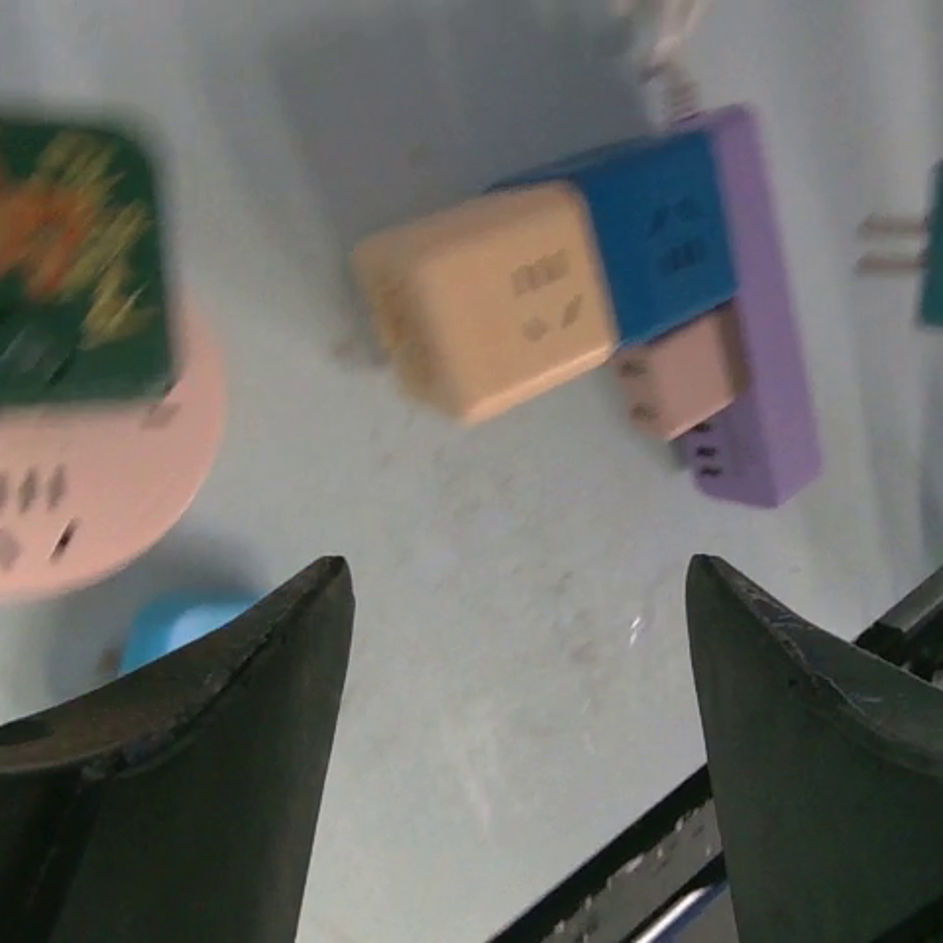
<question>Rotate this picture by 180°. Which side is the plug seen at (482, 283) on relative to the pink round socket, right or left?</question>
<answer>left</answer>
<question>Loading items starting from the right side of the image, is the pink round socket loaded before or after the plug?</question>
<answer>after</answer>
